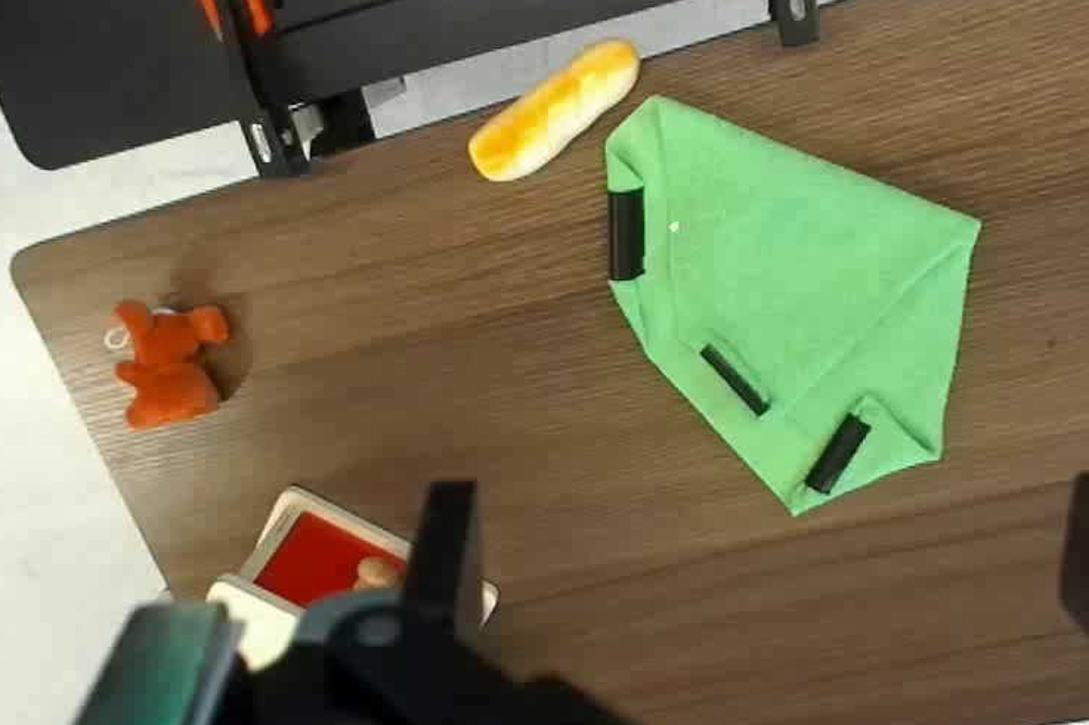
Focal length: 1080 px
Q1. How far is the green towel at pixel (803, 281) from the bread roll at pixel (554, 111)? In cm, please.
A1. Around 15.6 cm.

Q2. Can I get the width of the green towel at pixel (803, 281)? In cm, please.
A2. Something like 18.7 cm.

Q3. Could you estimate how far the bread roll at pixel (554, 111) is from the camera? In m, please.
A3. Close to 0.557 m.

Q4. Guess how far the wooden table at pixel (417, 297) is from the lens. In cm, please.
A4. Maybe 62.0 cm.

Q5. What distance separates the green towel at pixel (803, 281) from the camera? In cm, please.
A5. Maybe 57.1 cm.

